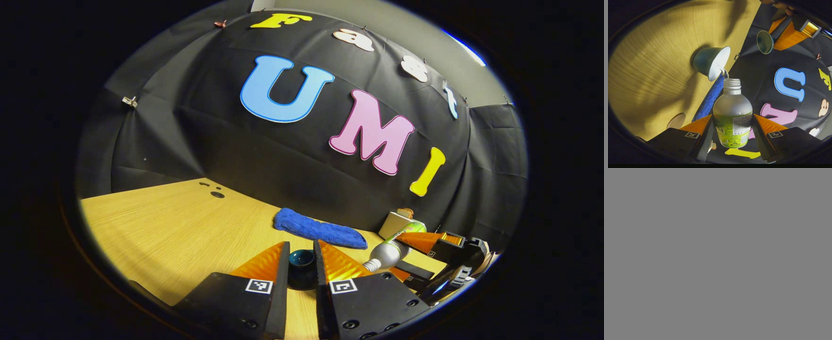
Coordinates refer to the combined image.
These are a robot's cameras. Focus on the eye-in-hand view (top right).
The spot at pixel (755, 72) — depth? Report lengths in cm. 57.2 cm
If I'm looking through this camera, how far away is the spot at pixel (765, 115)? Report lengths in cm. 45.4 cm
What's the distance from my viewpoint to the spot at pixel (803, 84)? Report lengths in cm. 41.6 cm
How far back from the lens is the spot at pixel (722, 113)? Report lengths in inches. 4.6 in
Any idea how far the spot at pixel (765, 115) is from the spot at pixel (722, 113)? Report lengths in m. 0.473 m
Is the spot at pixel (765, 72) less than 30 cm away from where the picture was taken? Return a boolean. false
